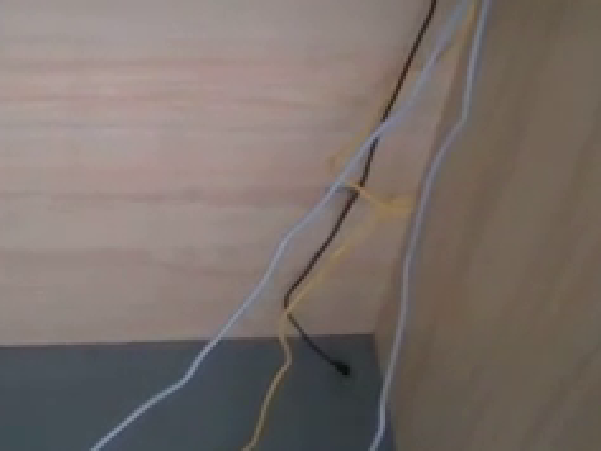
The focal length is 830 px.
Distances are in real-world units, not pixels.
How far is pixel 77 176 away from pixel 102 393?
1.170 feet

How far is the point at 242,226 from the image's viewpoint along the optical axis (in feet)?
3.437

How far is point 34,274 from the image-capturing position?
1.075m

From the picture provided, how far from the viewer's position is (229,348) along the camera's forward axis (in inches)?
47.81

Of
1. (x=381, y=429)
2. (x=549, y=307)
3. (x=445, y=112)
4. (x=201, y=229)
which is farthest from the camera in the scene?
(x=381, y=429)

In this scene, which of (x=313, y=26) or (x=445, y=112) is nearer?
(x=313, y=26)

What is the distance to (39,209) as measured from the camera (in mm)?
985

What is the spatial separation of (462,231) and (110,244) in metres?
0.440

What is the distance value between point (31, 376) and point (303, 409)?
38.5cm

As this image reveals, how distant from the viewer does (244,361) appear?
3.955 feet

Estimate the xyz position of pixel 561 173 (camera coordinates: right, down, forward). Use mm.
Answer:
(206, -40, 687)

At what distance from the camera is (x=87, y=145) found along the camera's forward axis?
0.920 m

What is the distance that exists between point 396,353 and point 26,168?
1.765 ft

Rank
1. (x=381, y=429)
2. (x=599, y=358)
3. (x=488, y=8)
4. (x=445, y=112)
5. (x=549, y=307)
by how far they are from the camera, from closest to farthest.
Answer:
(x=599, y=358)
(x=549, y=307)
(x=488, y=8)
(x=445, y=112)
(x=381, y=429)

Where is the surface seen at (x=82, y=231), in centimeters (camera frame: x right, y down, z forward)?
(-27.5, 1.1, 102.5)

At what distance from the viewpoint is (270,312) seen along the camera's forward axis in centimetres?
118.5

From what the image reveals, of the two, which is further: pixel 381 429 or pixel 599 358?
pixel 381 429

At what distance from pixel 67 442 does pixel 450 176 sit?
617 millimetres

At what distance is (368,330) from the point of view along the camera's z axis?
124.0 cm

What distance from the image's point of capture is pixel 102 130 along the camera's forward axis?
904mm

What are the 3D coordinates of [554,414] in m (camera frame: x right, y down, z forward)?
(0.208, 0.159, 0.714)

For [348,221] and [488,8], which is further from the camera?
[348,221]

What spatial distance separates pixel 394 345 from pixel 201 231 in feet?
1.021
